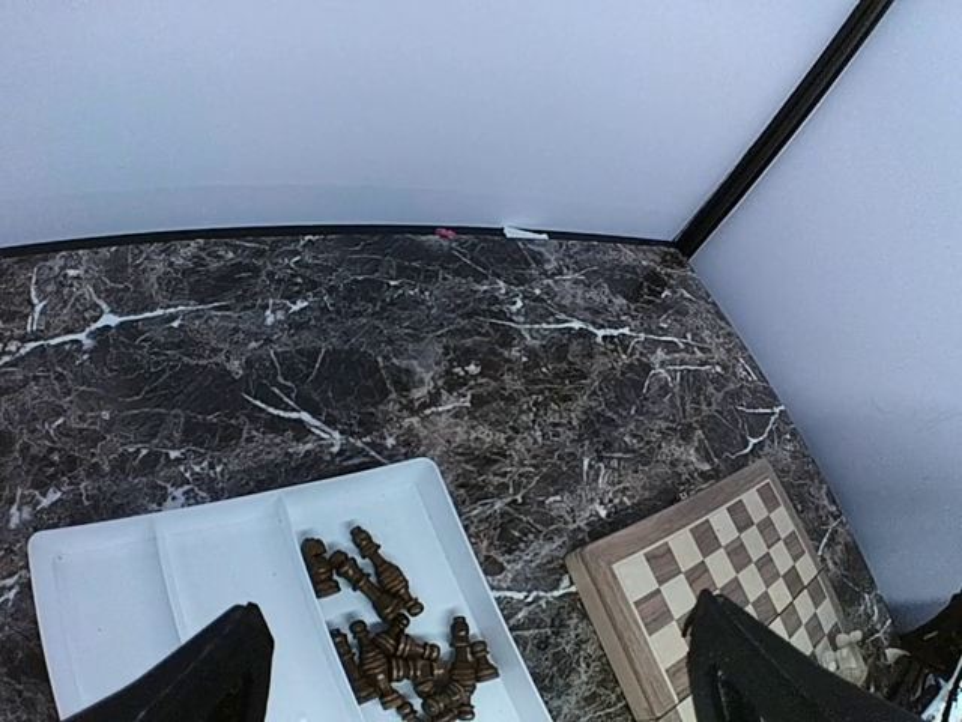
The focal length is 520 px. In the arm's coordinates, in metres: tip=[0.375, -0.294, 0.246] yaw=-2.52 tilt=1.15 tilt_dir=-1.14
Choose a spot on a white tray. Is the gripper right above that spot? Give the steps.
White tray: at (125, 587)
Where the gripper would land: (328, 687)
Offset right in the picture ≈ -0.130 m
Offset up in the picture ≈ 0.034 m
Picture right, in the arm's axes = (cos(yaw), sin(yaw)) = (cos(-2.52), sin(-2.52)) = (-0.813, -0.582)
Picture up, in the arm's axes = (-sin(yaw), cos(yaw)) = (0.582, -0.813)
Move = offset right × picture right + offset up × picture up = -0.130 × (-0.813, -0.582) + 0.034 × (0.582, -0.813) = (0.125, 0.048) m
Goal = tip + move = (0.375, -0.294) + (0.125, 0.048) = (0.500, -0.246) m
Distance to move = √(0.125² + 0.048²) = 0.134 m
Lined up (within 0.02 m)? 0.134 ≥ 0.02, so no
